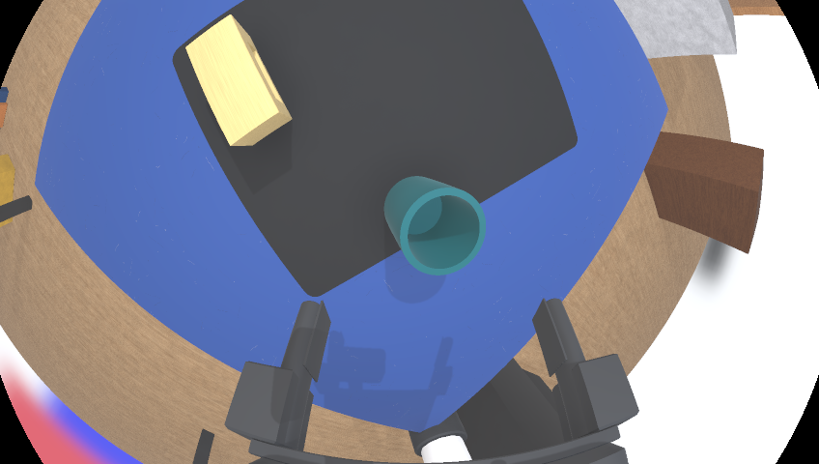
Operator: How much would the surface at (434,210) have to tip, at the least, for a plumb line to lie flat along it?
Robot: 90°
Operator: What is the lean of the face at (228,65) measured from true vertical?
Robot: 90°
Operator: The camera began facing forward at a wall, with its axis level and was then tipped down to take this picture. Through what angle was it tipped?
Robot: 68°
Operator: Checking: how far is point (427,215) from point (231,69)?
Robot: 18.8 cm
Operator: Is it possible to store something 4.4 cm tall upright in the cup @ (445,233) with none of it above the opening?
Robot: Yes
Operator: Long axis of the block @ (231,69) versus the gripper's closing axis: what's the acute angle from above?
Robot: 63°
